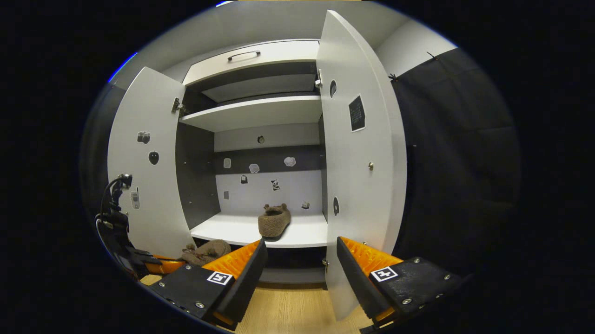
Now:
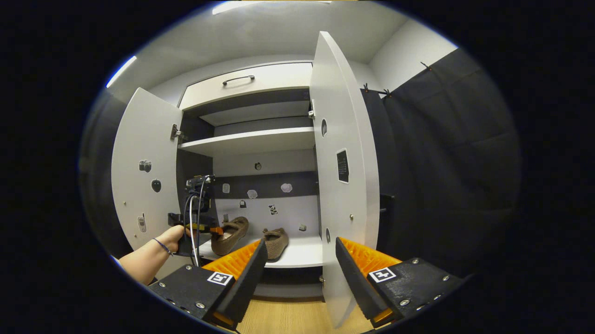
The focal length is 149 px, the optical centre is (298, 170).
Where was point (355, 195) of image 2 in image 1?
[375, 140]
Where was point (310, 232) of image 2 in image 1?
[313, 210]
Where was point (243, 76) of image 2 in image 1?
[249, 51]
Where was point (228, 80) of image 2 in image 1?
[233, 55]
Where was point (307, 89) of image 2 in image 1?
[313, 62]
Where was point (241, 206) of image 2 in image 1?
[242, 182]
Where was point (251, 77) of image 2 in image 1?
[257, 52]
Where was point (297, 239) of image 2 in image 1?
[300, 217]
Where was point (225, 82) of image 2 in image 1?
[230, 57]
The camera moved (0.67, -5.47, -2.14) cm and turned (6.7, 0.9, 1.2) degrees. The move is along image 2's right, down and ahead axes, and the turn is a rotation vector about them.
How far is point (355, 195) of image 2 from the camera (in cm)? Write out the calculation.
In image 1: (375, 140)
Lens distortion: too large to triangulate
Depth ≈ 15.3 cm
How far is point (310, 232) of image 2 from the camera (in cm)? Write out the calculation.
In image 1: (313, 210)
Lens distortion: too large to triangulate
Depth ≈ 66.2 cm
